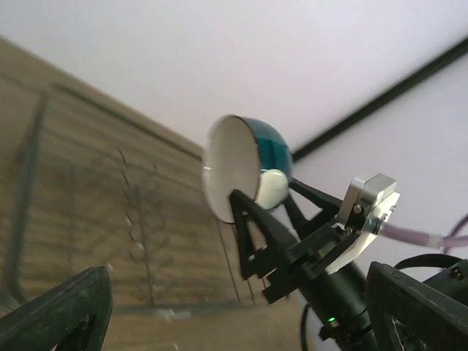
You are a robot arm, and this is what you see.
Find: distance between gripper tips and the blue-and-white cup located at (247,159). Answer in a sentence.
Distance is 19.8 cm.
